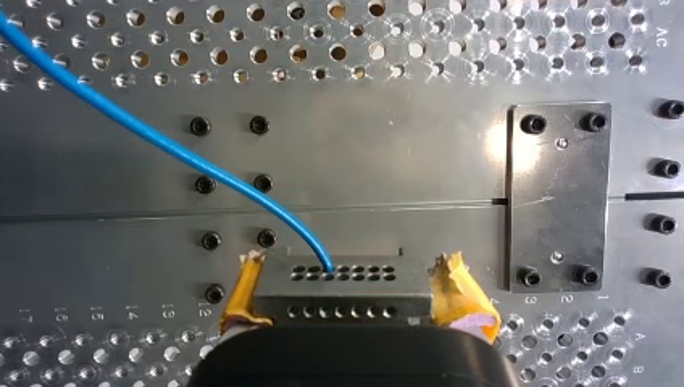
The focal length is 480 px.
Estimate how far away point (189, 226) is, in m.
0.261
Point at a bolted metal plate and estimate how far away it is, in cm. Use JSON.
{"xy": [558, 153], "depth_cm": 25.0}
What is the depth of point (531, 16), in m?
0.243
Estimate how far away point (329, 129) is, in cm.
25.2
